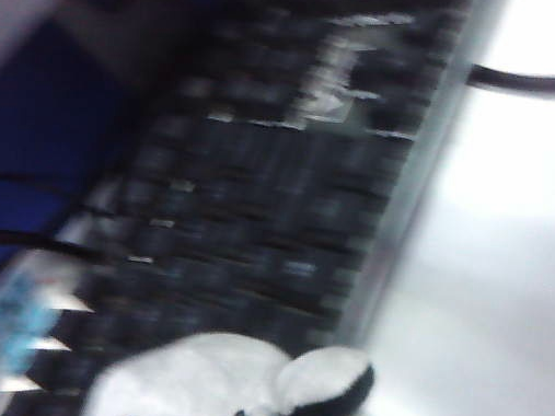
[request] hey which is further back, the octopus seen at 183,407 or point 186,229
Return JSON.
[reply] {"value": "point 186,229"}
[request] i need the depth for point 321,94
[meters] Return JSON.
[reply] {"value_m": 0.223}
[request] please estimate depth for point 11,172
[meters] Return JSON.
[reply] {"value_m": 0.312}
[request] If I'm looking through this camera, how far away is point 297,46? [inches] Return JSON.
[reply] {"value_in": 9.3}
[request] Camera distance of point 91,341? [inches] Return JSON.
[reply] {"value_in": 8.1}
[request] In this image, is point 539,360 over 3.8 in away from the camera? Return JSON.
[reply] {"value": true}
